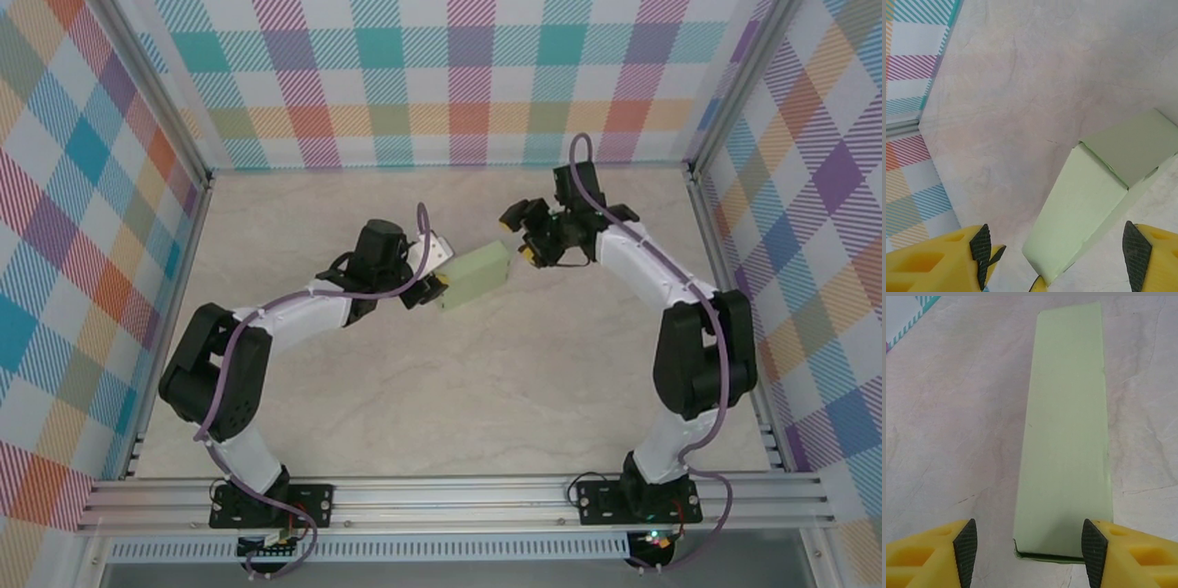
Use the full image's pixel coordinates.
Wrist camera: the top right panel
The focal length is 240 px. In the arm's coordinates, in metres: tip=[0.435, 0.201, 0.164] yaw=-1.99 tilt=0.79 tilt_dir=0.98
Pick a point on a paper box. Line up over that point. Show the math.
Paper box: at (1086, 207)
Spot straight below the gripper: (1127, 186)
Gap right in the image: about -0.024 m
Gap up in the image: about -0.023 m
Image right, in the arm's axes = (cos(yaw), sin(yaw)) = (cos(-1.99), sin(-1.99)) = (-0.407, -0.913)
Image up, in the arm's axes = (-sin(yaw), cos(yaw)) = (0.913, -0.407)
Move = gap right * image right + gap up * image up = -0.024 * (-0.407, -0.913) + (-0.023) * (0.913, -0.407) = (-0.011, 0.031) m
New position = tip + move = (0.435, 0.201) + (-0.011, 0.031) = (0.424, 0.232) m
Length of the move = sqrt((-0.011)^2 + 0.031^2) = 0.033 m
Lined up before the move (within 0.02 m)? 0.033 >= 0.02, so no
